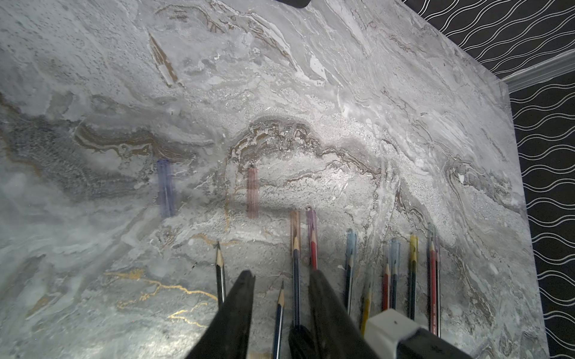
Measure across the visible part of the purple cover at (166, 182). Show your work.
Real size ≈ 4.8 cm
Endpoints: (165, 158), (168, 217)
Apparent size = √((168 - 165)² + (217 - 158)²) = 59 px
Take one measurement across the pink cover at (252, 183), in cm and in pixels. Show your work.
Real size ≈ 5.1 cm
Endpoints: (252, 164), (252, 217)
Apparent size = 217 - 164 = 53 px
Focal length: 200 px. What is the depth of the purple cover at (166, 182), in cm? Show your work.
Distance from the camera = focal length · real size / apparent size = 200 · 4.8 / 59 = 16.3 cm
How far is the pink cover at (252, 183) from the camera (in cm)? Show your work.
Distance from the camera = focal length · real size / apparent size = 200 · 5.1 / 53 = 19.2 cm
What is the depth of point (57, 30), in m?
0.159
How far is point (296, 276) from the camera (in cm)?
21.3
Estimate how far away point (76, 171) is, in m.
0.151
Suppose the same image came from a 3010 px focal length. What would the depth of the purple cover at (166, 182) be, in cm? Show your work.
Distance from the camera = focal length · real size / apparent size = 3010 · 4.8 / 59 = 244.9 cm
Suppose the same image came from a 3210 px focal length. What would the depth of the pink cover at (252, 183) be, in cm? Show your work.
Distance from the camera = focal length · real size / apparent size = 3210 · 5.1 / 53 = 308.9 cm
